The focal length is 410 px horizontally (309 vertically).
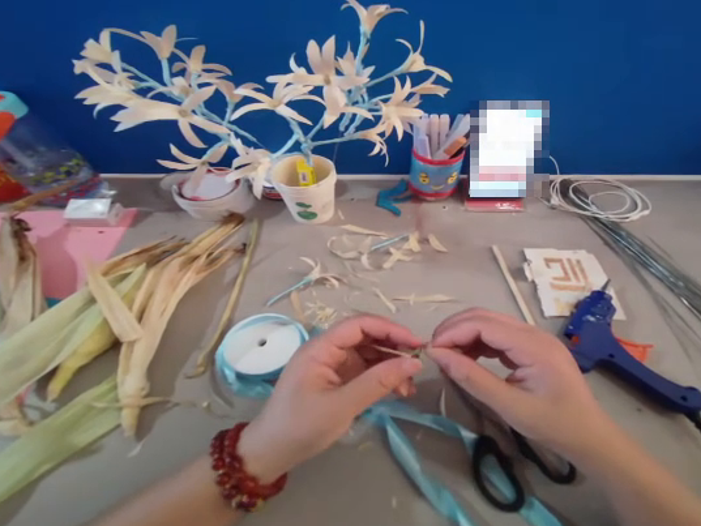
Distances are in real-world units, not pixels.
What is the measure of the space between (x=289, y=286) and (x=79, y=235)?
288 mm

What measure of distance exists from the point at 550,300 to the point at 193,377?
351mm

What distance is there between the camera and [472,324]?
0.279 meters

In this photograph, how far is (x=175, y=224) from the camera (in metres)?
0.527

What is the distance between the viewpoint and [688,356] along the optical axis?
15.13 inches

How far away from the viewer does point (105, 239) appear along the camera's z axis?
1.705ft

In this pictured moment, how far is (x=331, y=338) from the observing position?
288 mm

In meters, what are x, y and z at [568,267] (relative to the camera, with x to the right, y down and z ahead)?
(0.238, 0.007, 0.442)

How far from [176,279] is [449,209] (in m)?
0.328

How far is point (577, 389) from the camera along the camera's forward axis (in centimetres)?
25.9

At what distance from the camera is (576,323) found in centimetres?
39.0

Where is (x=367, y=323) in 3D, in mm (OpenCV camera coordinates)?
(13, 51, 289)

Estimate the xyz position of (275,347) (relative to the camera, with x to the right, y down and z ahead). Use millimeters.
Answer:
(-65, 96, 401)

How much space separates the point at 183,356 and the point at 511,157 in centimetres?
44.4

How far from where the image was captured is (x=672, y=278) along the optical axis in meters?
0.430

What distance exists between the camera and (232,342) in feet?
1.316
